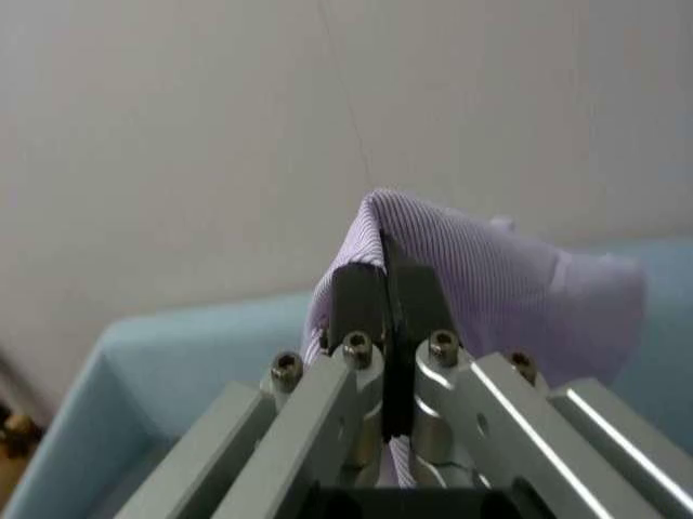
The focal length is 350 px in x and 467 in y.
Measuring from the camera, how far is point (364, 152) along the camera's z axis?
71.5 centimetres

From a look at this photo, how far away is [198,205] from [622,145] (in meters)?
0.93

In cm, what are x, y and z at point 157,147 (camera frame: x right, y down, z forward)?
(-49.4, -22.6, 92.7)

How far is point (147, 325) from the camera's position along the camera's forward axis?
1.19 metres

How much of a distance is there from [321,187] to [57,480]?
1.16 m

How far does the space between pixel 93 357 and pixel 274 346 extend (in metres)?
0.85

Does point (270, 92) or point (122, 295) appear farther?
point (122, 295)

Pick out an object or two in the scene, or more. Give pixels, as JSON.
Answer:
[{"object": "shirt", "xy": [509, 284]}]

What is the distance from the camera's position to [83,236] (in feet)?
4.11

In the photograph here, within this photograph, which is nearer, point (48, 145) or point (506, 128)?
point (506, 128)

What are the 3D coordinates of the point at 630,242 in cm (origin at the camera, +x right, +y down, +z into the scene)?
(47.0, -2.2, 56.9)

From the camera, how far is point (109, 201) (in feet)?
3.63

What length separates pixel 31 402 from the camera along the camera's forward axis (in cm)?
225.8

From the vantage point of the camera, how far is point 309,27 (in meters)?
0.65

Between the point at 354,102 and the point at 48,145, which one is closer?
the point at 354,102

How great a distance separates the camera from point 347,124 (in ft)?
2.31

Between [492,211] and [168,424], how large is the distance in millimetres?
1257

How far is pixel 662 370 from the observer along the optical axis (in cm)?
52.7
